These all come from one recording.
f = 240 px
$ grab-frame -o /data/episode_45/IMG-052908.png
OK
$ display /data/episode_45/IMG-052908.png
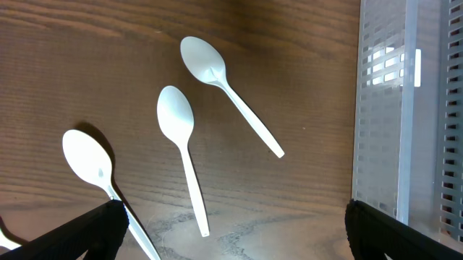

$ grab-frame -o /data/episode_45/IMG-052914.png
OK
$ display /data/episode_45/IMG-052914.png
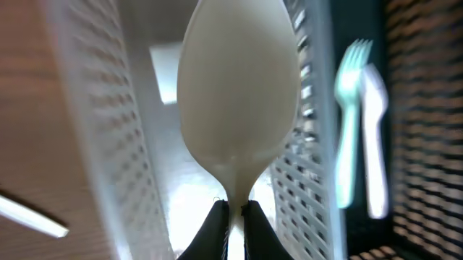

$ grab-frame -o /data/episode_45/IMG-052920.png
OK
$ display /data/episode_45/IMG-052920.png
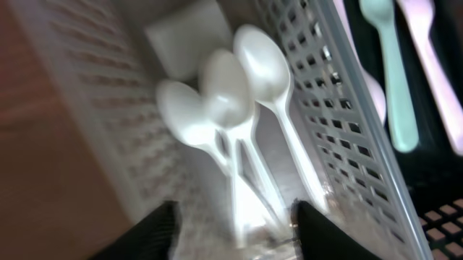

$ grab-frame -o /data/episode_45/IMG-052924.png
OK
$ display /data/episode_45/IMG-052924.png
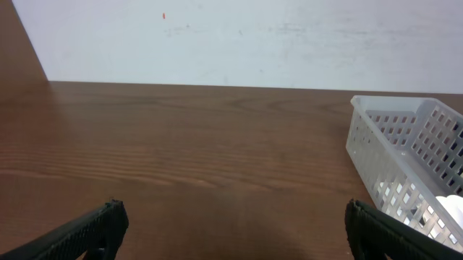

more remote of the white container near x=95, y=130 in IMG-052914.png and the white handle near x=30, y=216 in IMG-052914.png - The white handle.
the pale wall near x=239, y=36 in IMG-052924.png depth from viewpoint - 20.7 in.
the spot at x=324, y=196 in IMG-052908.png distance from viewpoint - 10.6 in.
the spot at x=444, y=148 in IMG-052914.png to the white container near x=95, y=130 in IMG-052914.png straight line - 10.0 in.
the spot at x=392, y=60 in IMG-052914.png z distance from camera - 8.5 in.
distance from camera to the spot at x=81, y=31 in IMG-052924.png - 21.3 in.
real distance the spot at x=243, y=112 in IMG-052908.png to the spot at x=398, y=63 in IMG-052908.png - 6.3 in.
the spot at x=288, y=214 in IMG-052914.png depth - 8.0 in.
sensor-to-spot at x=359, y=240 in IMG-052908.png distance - 3.3 in.
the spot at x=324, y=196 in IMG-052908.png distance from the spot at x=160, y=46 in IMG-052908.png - 9.9 in.
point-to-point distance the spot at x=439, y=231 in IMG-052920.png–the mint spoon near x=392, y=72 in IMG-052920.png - 4.9 in.
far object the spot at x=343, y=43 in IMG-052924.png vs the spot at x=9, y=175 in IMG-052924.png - The spot at x=343, y=43 in IMG-052924.png.
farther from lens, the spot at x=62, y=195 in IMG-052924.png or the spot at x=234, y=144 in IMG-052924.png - The spot at x=234, y=144 in IMG-052924.png.
